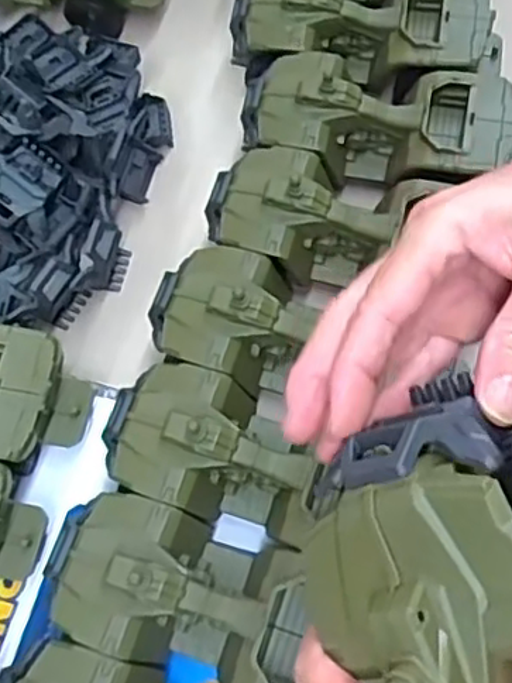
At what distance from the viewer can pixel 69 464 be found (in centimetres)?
52.9

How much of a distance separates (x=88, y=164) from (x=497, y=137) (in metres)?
0.28

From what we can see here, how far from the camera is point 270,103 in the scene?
524 millimetres

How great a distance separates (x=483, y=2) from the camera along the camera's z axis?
21.35 inches

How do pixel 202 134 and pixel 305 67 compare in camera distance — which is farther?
pixel 202 134

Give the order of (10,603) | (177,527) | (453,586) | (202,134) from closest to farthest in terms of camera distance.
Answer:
(453,586)
(177,527)
(10,603)
(202,134)

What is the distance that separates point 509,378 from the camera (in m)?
0.25

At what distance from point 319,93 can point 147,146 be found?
140 millimetres

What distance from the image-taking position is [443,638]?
0.22 meters

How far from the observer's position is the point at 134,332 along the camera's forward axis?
56.3 cm

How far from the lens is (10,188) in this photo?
533 millimetres

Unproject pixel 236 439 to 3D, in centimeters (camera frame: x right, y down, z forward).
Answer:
(-1.1, 5.4, 44.6)

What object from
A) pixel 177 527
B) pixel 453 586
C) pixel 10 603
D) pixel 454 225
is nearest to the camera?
pixel 453 586

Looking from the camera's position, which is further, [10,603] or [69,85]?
[69,85]

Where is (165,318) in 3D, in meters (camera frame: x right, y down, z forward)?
(-0.054, -0.015, 0.484)

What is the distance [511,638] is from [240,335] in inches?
11.16

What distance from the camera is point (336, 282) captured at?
52.5cm

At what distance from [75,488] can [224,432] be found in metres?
0.13

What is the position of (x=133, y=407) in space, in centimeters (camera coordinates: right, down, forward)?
(-7.0, 3.7, 46.5)

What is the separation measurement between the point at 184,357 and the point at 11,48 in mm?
317

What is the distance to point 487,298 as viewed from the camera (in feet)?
0.94

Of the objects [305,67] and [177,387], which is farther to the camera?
[305,67]

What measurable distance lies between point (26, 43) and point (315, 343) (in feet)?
1.52
